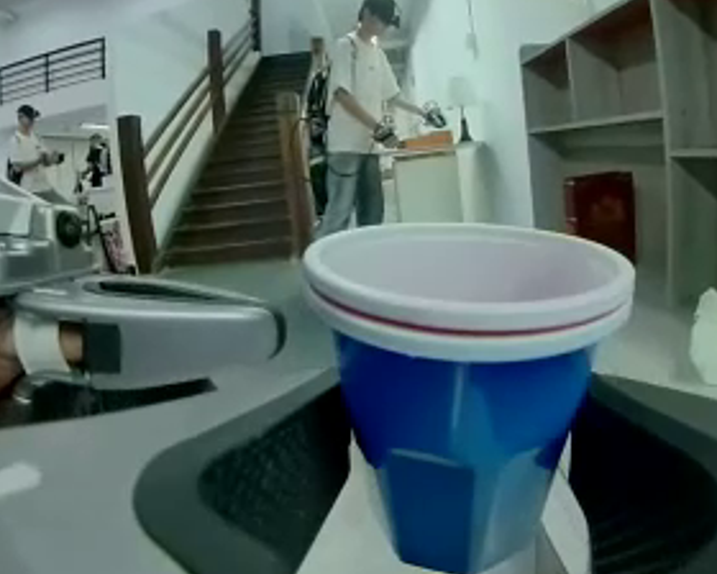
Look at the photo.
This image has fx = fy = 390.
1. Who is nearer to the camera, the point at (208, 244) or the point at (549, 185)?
The point at (549, 185).
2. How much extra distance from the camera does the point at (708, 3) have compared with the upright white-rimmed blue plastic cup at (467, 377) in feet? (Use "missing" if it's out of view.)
1 foot.
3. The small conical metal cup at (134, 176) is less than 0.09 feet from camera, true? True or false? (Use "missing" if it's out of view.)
missing
